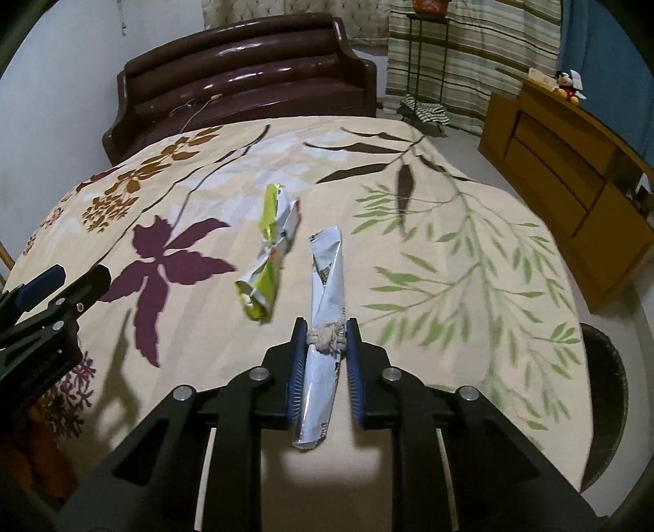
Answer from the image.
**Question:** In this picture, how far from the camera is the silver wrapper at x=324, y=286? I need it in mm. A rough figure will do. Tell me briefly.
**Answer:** Around 128 millimeters.

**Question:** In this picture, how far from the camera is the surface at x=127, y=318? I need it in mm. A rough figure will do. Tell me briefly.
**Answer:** Around 134 millimeters.

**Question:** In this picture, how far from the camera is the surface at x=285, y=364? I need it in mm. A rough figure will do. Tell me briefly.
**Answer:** Around 85 millimeters.

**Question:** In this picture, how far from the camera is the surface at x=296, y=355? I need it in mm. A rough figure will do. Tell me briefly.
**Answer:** Around 90 millimeters.

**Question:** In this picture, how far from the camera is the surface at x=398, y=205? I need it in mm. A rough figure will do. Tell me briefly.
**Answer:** Around 188 millimeters.

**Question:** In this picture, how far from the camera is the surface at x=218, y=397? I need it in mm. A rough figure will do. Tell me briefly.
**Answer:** Around 63 millimeters.

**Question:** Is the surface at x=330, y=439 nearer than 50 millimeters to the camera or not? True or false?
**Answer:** false

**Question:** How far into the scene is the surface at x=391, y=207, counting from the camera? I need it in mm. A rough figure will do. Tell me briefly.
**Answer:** It's roughly 187 millimeters from the lens.

